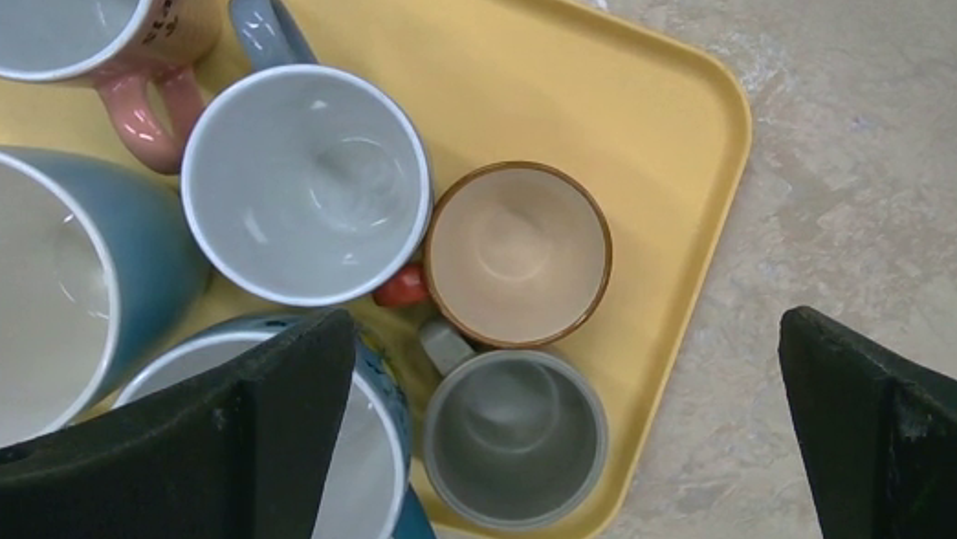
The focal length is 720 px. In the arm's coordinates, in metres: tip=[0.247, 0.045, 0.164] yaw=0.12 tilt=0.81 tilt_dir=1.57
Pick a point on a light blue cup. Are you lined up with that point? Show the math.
Light blue cup: at (138, 272)
Where the gripper would land if lowered vertically: (523, 251)
Offset right in the image ≈ -0.110 m
Offset up in the image ≈ 0.004 m
Image right, in the arm's axes = (cos(yaw), sin(yaw)) = (cos(0.12), sin(0.12)) = (0.993, 0.120)
Image up, in the arm's axes = (-sin(yaw), cos(yaw)) = (-0.120, 0.993)
Move = offset right × image right + offset up × image up = -0.110 × (0.993, 0.120) + 0.004 × (-0.120, 0.993) = (-0.110, -0.009) m
Target = tip + move = (0.247, 0.045) + (-0.110, -0.009) = (0.137, 0.036) m
Distance to move = √((-0.110)² + (-0.009)²) = 0.110 m
Lined up (within 0.02 m)? 0.110 ≥ 0.02, so no
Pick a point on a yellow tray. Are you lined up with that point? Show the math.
Yellow tray: at (505, 70)
Where the gripper would land if lowered vertically: (523, 251)
Offset right in the image ≈ -0.006 m
Offset up in the image ≈ 0.073 m
Image right, in the arm's axes = (cos(yaw), sin(yaw)) = (cos(0.12), sin(0.12)) = (0.993, 0.120)
Image up, in the arm's axes = (-sin(yaw), cos(yaw)) = (-0.120, 0.993)
Move = offset right × image right + offset up × image up = -0.006 × (0.993, 0.120) + 0.073 × (-0.120, 0.993) = (-0.015, 0.072) m
Target = tip + move = (0.247, 0.045) + (-0.015, 0.072) = (0.232, 0.117) m
Distance to move = √((-0.015)² + 0.072²) = 0.074 m
Lined up (within 0.02 m)? 0.074 ≥ 0.02, so no
